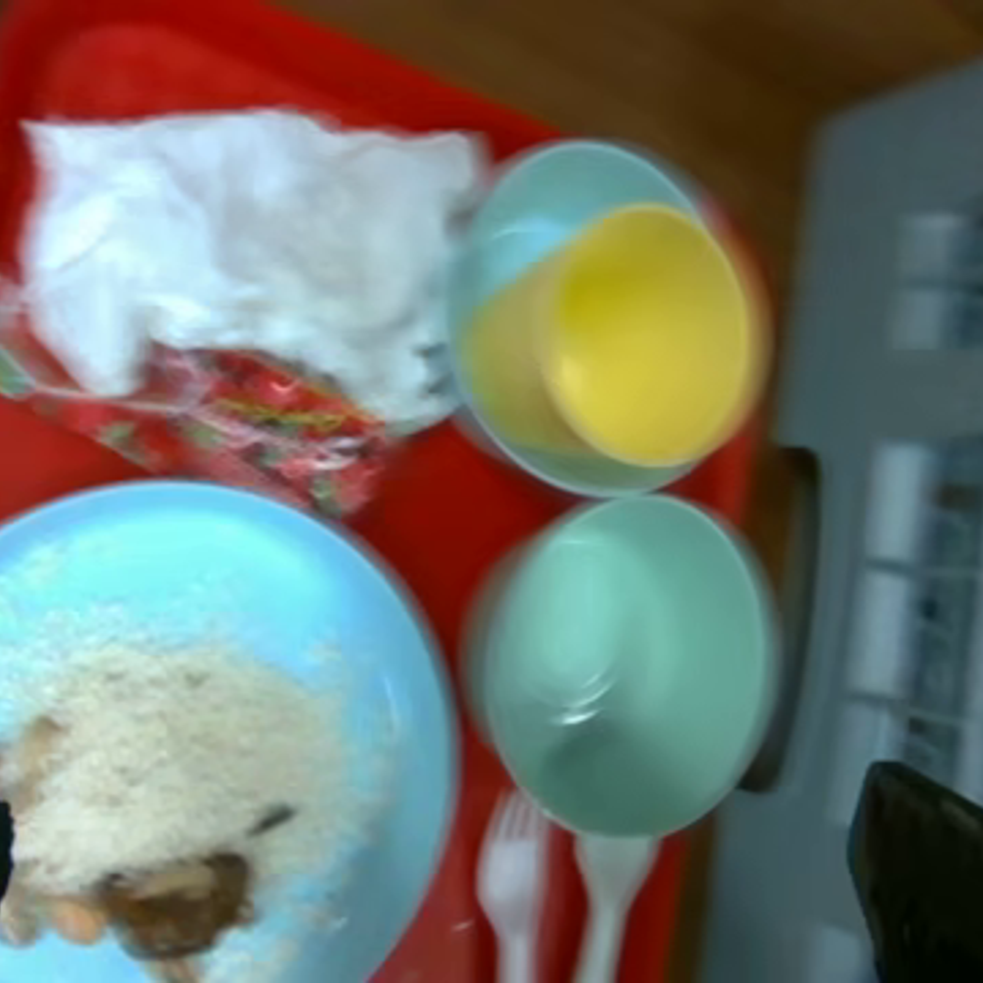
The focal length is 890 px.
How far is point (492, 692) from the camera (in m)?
0.29
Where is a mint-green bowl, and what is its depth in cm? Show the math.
Position in the image: (621, 645)
Edge pixels: (544, 535), (720, 798)
Span in pixels = √((720 - 544)² + (798 - 535)²) = 316 px
Actual span ≈ 11.4 cm
Distance = focal length · actual span / span in pixels = 890 · 11.4 / 316 = 32.1 cm
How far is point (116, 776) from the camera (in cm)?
26.9
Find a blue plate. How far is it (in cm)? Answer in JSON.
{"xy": [170, 561], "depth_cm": 27.8}
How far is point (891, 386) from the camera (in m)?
0.35
